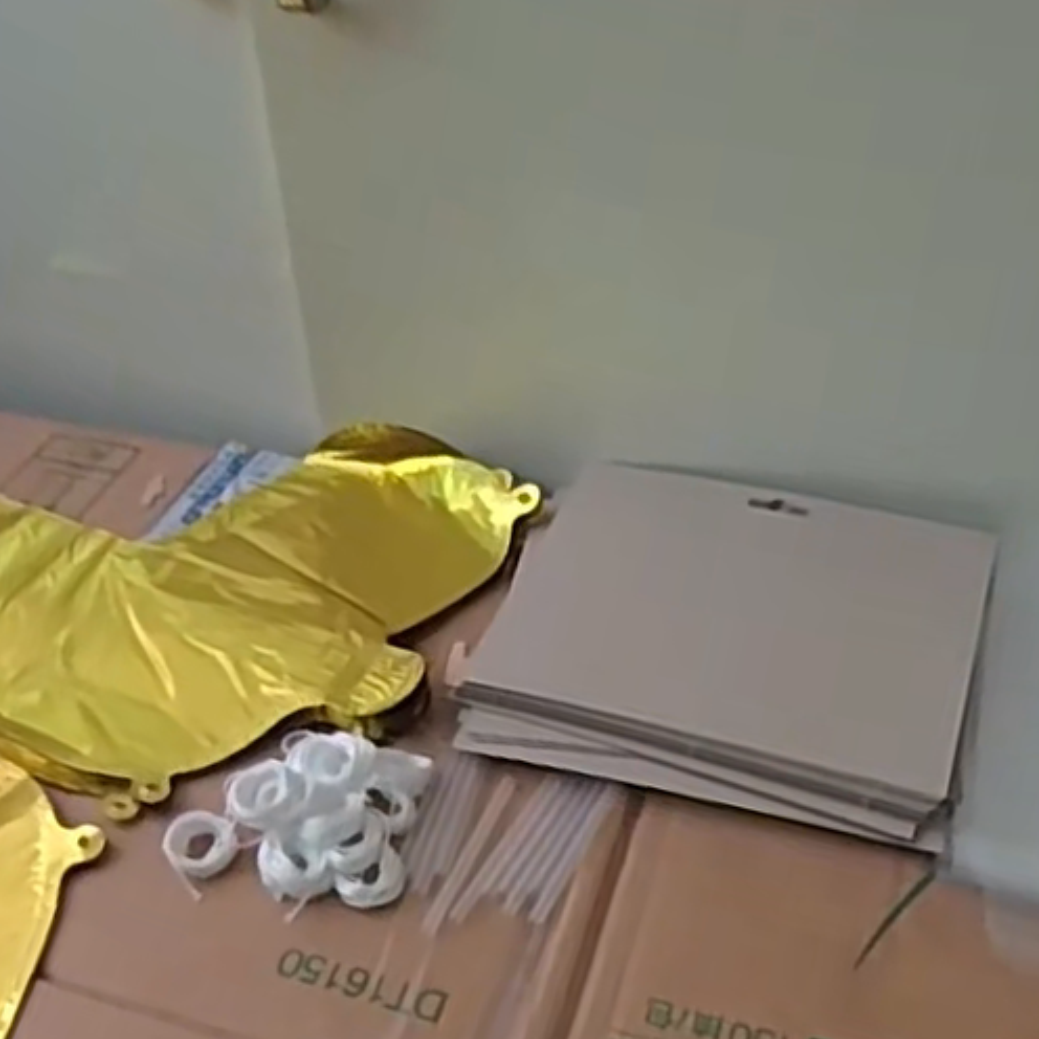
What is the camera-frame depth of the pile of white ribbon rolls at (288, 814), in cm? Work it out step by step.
Edge pixels: (171, 821), (416, 819)
True size across the line of sight ≈ 9.4 cm
Apparent size = √((416 - 171)² + (821 - 819)²) = 245 px
Focal length ≈ 1340 px
Depth = focal length × true size / apparent size = 1340 × 9.4 / 245 = 51.4 cm
